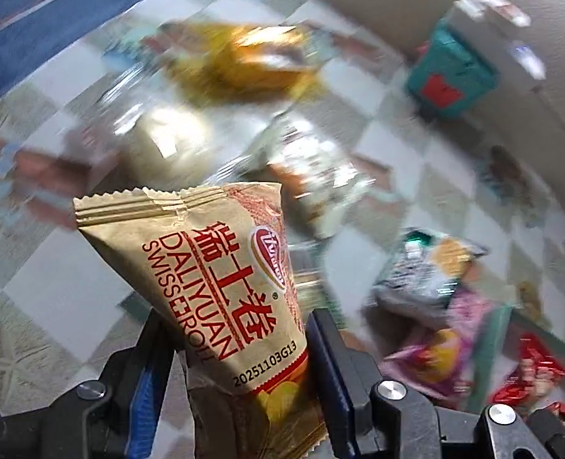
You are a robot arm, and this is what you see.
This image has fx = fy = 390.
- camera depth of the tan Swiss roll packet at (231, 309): 9 cm.
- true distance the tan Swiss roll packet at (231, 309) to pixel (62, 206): 18 cm.
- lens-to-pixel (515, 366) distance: 29 cm.
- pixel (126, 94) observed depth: 25 cm.
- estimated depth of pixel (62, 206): 21 cm.
